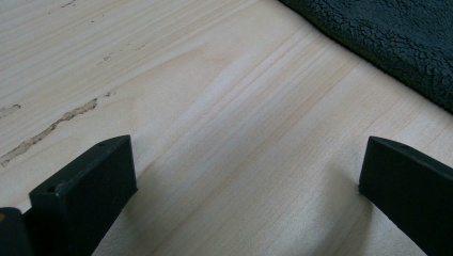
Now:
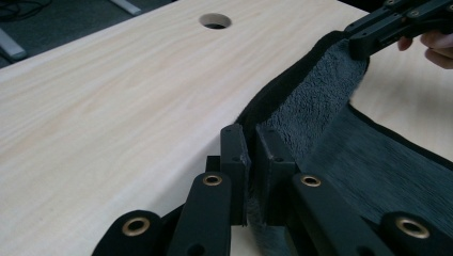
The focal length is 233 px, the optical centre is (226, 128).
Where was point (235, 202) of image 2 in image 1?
on the gripper
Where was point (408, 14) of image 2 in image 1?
moved
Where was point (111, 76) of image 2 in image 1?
out of view
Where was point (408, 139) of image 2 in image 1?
out of view
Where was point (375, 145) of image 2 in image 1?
out of view
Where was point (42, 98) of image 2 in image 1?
out of view
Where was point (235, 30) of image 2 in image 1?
out of view
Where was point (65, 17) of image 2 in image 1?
out of view
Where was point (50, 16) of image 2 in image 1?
out of view
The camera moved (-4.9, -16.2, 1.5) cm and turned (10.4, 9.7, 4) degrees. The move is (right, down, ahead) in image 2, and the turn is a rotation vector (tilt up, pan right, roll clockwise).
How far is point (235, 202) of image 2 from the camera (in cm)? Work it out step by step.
Same point in image 1: it moves with the camera, so can't triangulate
Estimated depth ≈ 8.2 cm
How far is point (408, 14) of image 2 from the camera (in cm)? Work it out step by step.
Same point in image 1: it moved, so can't triangulate
Estimated depth ≈ 17.8 cm
